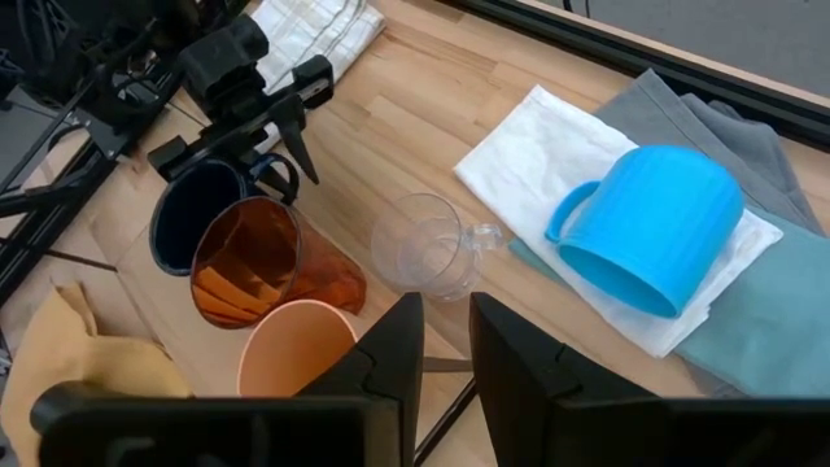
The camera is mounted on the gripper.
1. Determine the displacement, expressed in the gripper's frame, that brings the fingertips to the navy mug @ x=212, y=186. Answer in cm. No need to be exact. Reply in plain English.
The hand-frame displacement from the fingertips to the navy mug @ x=212, y=186 is 18 centimeters left, 3 centimeters down and 25 centimeters forward.
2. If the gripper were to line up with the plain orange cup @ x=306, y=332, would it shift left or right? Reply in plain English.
The plain orange cup @ x=306, y=332 is positioned to the gripper's left.
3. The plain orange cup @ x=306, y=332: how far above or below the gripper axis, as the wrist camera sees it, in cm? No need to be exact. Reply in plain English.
The tool-frame vertical offset from the gripper line to the plain orange cup @ x=306, y=332 comes out to 8 centimeters down.
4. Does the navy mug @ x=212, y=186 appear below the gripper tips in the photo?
No.
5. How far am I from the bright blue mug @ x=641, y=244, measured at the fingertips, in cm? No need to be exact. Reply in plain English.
The Euclidean distance from the gripper fingertips to the bright blue mug @ x=641, y=244 is 18 centimeters.
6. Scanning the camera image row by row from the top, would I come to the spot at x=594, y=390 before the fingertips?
No.
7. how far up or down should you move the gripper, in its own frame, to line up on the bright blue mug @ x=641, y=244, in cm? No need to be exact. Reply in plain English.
The up/down move of the end effector in its own frame that lines it up with the bright blue mug @ x=641, y=244 is 3 centimeters down.
